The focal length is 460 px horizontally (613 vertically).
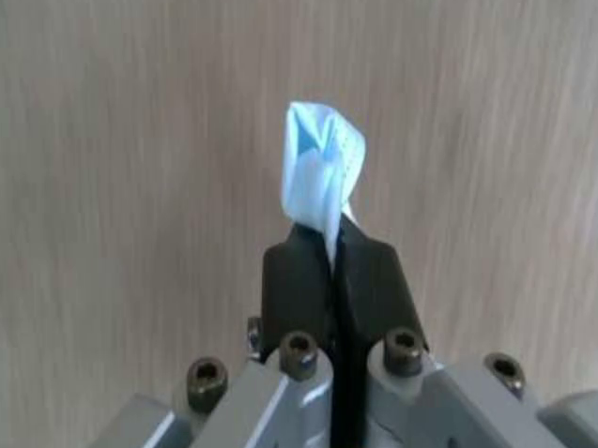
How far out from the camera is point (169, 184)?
0.612 feet

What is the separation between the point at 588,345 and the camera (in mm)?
216

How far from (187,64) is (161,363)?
98 mm

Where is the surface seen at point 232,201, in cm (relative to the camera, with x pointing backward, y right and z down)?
(-19.1, -2.8, -0.7)

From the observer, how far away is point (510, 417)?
7.3 centimetres

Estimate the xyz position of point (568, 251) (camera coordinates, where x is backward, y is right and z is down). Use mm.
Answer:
(-207, 121, 9)

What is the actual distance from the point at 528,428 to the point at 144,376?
0.555ft

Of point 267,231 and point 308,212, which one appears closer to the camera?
point 308,212

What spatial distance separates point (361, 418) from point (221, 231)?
0.105 metres

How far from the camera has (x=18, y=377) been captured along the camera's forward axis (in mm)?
194

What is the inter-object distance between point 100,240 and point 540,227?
0.189 metres

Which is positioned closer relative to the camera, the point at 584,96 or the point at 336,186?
the point at 336,186

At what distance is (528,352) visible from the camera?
0.692ft

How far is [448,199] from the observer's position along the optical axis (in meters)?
0.198

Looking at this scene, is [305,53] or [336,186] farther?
[305,53]

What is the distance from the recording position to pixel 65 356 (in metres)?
0.197

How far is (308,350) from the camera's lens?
9.3cm

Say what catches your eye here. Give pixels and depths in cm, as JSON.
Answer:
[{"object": "floor", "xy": [16, 132], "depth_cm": 17.6}]
